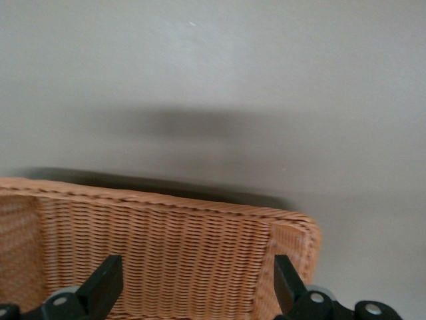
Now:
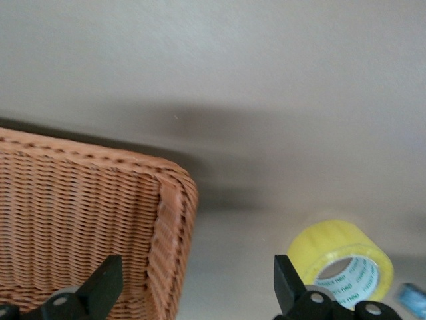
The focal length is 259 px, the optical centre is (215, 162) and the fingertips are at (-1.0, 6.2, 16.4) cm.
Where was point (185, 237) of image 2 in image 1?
[308, 271]
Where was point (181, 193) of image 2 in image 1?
[308, 238]
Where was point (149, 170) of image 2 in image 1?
[285, 222]
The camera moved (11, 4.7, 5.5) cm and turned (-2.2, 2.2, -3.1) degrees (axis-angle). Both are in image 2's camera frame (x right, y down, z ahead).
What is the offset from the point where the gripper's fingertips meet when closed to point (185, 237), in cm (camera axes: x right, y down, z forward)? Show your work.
In image 1: (308, 271)
Lens distortion: small
With the camera's turn undone = (308, 271) rotated by (2.2, -2.2, 3.1) degrees = (290, 263)
Disparity in x = 290 - 185 = 105 px
Pixels from centre = 290 - 215 = 75 px
Depth = (focal length * move right - pixels from centre * move ahead) / disparity = (259 * 11 - 75 * 5.5) / 105 = (2849 - 412.5) / 105 = 2436.5 / 105 = 23.2 cm
Right of the camera = (x - centre x) * depth / focal length = (185 - 215) * 23.2 / 259 = -2.7 cm
Down from the camera = (y - centre y) * depth / focal length = (237 - 162) * 23.2 / 259 = 6.7 cm
From the fingertips = (right, down, depth) - fingertips = (-2.7, 6.7, 23.2) - (-1.0, 6.2, 16.4) = (-1.7, 0.5, 6.8) cm
Between the fingers? no
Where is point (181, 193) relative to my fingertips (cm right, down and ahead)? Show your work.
In image 1: (308, 238)
Lens distortion: small
With the camera's turn undone = (308, 238) rotated by (2.2, -2.2, 3.1) degrees = (292, 231)
Disparity in x = 292 - 181 = 111 px
Pixels from centre = 292 - 215 = 77 px
Depth = (focal length * move right - pixels from centre * move ahead) / disparity = (259 * 11 - 77 * 5.5) / 111 = (2849 - 423.5) / 111 = 2425.5 / 111 = 21.9 cm
Right of the camera = (x - centre x) * depth / focal length = (181 - 215) * 21.9 / 259 = -2.9 cm
Down from the camera = (y - centre y) * depth / focal length = (193 - 162) * 21.9 / 259 = 2.6 cm
From the fingertips = (right, down, depth) - fingertips = (-2.9, 2.6, 21.9) - (-1.0, 6.2, 16.4) = (-1.9, -3.6, 5.5) cm
Between the fingers? no
